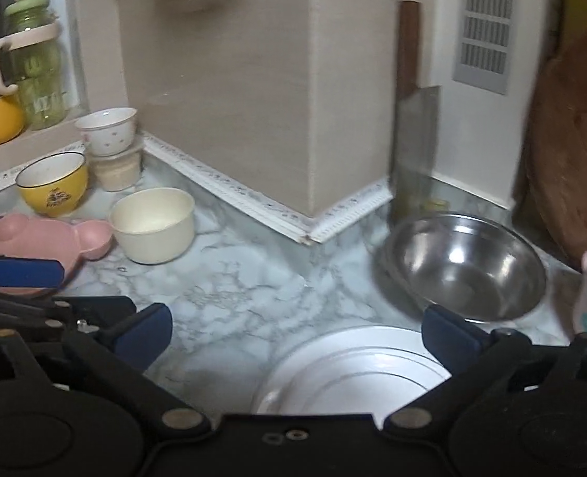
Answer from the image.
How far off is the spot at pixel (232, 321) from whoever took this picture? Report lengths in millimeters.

393 mm.

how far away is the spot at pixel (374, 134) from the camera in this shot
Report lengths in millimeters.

432 mm.

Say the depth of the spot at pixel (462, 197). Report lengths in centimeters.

51.2 cm.

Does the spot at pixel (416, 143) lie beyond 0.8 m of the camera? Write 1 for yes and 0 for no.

0

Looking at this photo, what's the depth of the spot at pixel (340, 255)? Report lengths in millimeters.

467 mm.

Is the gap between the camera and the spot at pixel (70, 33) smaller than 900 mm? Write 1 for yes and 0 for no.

1

